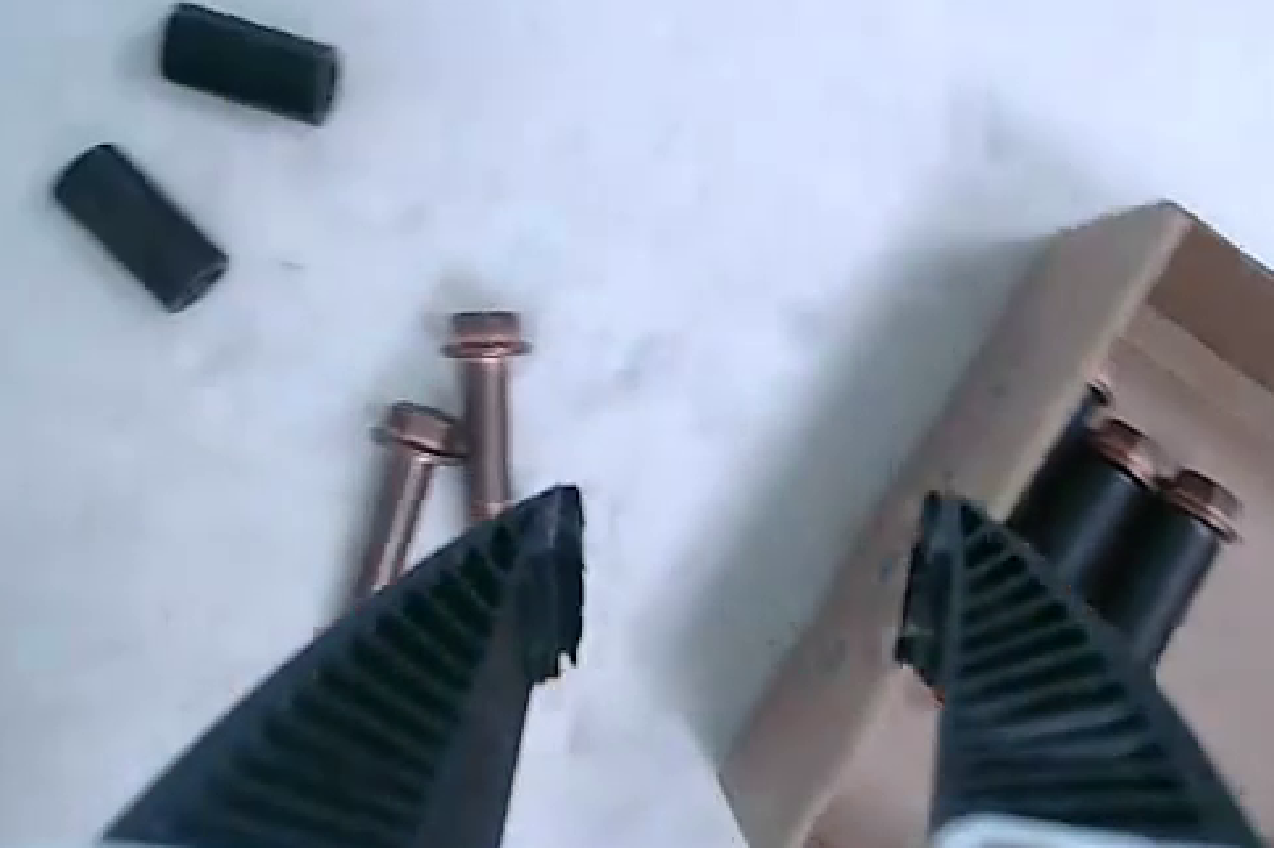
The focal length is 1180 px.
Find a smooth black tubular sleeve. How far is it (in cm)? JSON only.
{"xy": [114, 201], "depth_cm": 23.8}
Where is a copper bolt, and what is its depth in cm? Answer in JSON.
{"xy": [483, 343], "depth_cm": 24.7}
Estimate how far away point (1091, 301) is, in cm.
23.5
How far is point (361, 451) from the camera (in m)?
0.26
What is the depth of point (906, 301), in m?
0.27
